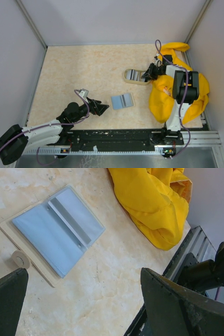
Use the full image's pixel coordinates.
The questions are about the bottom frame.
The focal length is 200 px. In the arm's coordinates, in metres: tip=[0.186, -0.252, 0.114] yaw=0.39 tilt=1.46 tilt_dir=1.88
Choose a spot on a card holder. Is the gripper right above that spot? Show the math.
Card holder: pixel (54, 232)
Spot straight below the gripper: (30, 305)
Offset right in the picture: about 0.015 m
Offset up in the picture: about 0.100 m
Picture right, in the arm's axes = (cos(yaw), sin(yaw)) = (cos(0.39), sin(0.39)) = (0.925, 0.380)
Picture up, in the arm's axes = (-sin(yaw), cos(yaw)) = (-0.380, 0.925)
Move = offset right * picture right + offset up * picture up = 0.015 * (0.925, 0.380) + 0.100 * (-0.380, 0.925) = (-0.024, 0.098) m
Goal = tip + move = (0.186, -0.252) + (-0.024, 0.098) = (0.162, -0.154) m
Distance to move = sqrt((-0.024)^2 + 0.098^2) = 0.101 m
Lined up (within 0.02 m)? 0.101 >= 0.02, so no
